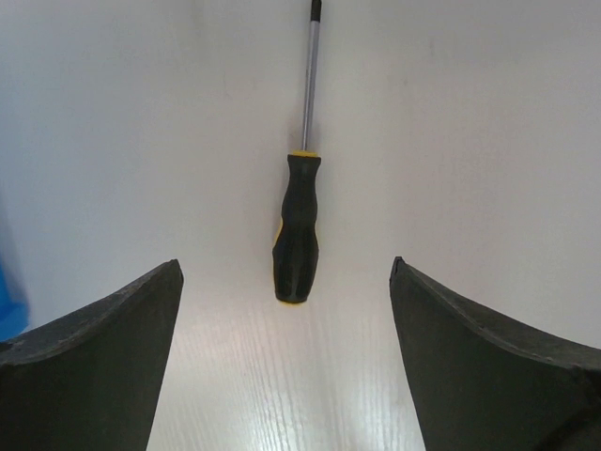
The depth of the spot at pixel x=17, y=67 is 19.5 centimetres.
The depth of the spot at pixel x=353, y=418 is 27.5 centimetres.
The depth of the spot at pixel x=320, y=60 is 20.3 centimetres.
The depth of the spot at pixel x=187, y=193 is 22.0 centimetres.
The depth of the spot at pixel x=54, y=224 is 22.1 centimetres.
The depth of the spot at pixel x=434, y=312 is 10.7 centimetres.
